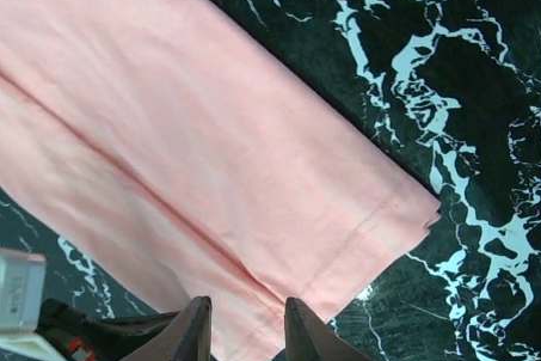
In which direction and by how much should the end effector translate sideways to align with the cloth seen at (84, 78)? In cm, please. left 11.1cm
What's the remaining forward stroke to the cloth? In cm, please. ~20.9cm
